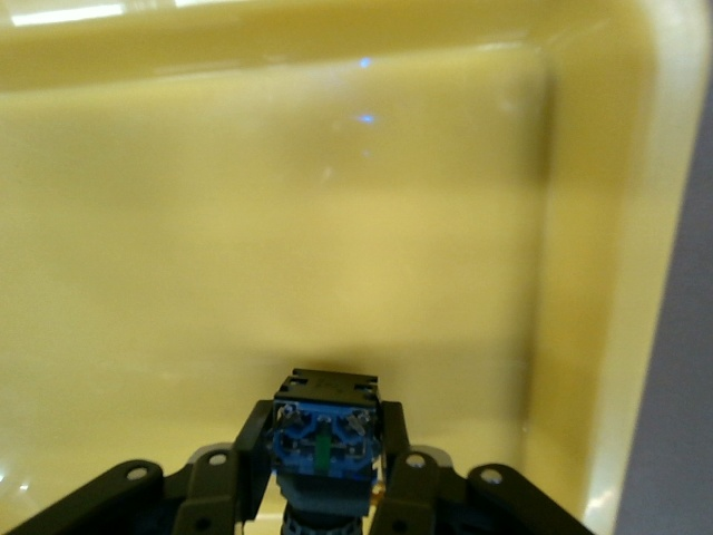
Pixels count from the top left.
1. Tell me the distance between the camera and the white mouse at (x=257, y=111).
I can't tell, because I don't see any white mouse.
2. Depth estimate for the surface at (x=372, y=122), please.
137 mm
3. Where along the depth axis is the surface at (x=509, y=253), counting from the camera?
151 mm
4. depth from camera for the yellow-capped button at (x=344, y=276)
I don't see a yellow-capped button.
